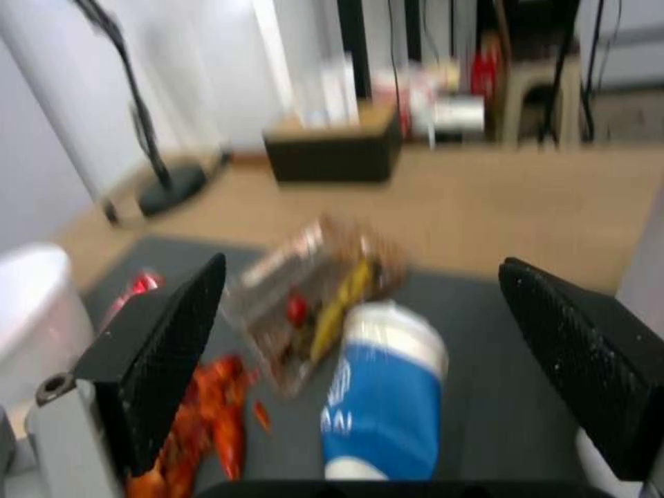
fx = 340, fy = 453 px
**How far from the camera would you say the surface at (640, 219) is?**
399 millimetres

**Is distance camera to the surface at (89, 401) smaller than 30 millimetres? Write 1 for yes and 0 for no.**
0

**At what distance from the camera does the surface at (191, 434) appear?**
319 millimetres

